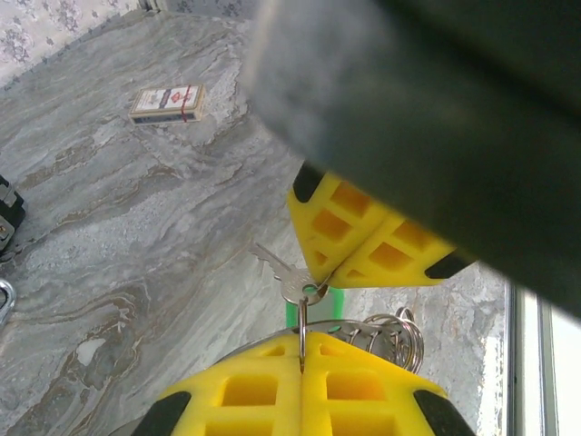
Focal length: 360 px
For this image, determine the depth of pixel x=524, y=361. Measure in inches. 9.6 in
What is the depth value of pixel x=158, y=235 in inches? 13.3 in
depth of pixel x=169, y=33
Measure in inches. 24.8 in
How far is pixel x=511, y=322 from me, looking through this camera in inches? 10.3 in
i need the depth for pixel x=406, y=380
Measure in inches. 2.6 in
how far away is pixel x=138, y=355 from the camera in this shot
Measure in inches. 10.5 in
